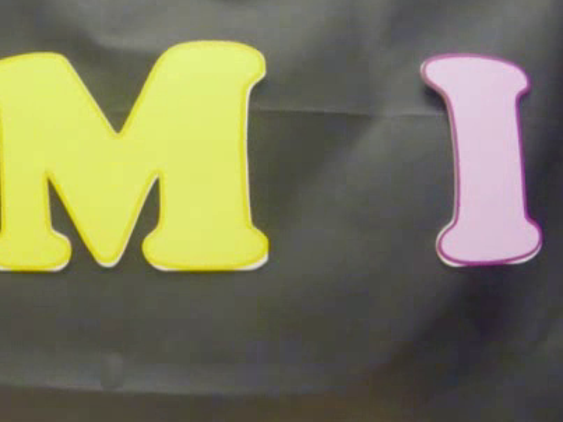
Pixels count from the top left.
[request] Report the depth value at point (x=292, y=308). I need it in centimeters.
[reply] 53.3
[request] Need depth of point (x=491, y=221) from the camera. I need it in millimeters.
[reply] 538
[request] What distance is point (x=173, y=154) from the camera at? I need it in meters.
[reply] 0.495
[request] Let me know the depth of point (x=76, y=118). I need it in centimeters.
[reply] 46.9
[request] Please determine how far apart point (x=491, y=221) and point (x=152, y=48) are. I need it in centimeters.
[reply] 47.9
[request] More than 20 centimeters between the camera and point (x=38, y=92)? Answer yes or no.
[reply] yes
